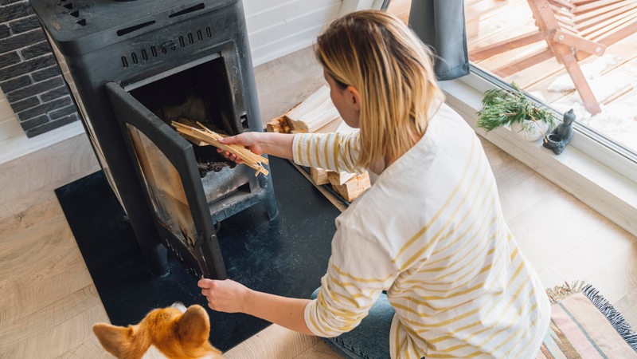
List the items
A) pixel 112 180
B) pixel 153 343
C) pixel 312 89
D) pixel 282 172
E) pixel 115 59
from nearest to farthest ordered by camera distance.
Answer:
1. pixel 153 343
2. pixel 115 59
3. pixel 112 180
4. pixel 282 172
5. pixel 312 89

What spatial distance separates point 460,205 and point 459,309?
24cm

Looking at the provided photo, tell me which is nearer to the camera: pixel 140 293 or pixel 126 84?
pixel 126 84

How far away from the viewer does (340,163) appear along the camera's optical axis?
138cm

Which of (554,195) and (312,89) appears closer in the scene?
(554,195)

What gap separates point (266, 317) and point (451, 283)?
0.42 metres

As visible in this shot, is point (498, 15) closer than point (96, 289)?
No

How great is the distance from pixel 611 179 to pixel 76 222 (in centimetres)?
194

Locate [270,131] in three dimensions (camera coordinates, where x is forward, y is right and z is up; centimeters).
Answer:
(214, -19, 19)

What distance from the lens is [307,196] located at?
202 centimetres

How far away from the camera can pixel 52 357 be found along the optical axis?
1.59 metres

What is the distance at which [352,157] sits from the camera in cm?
135

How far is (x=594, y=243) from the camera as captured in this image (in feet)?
6.04

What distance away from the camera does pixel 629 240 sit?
6.04ft

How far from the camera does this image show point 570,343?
1.54m

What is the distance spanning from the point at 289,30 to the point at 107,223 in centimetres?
126

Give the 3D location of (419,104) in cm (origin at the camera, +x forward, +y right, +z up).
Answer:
(95, 18, 13)

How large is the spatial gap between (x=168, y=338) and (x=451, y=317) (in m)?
0.56

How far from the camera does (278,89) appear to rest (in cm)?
254

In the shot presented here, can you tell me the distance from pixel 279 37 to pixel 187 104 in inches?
40.6

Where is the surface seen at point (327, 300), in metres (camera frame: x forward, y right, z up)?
(1.06, 0.02, -0.24)

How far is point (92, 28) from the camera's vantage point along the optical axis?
124cm

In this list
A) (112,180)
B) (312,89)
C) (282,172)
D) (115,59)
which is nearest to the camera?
(115,59)
